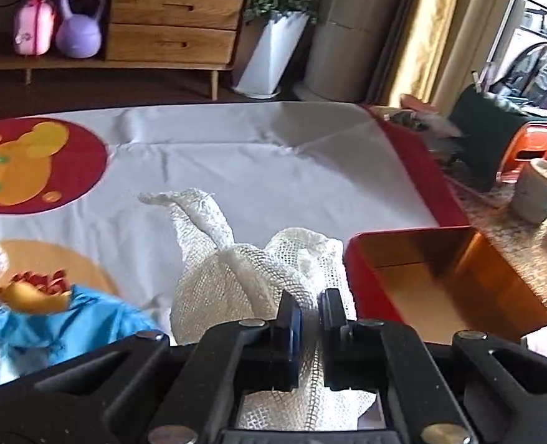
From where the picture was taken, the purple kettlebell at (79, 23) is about 59 in away.
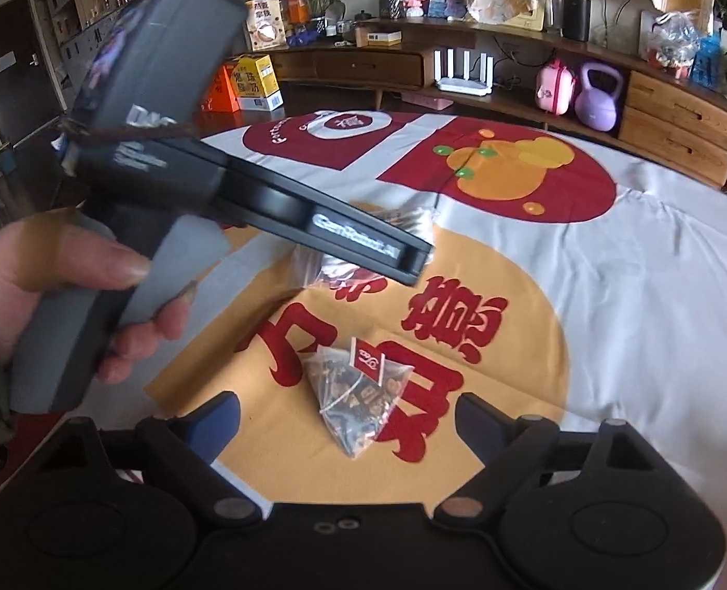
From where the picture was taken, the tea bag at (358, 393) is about 7 in away.
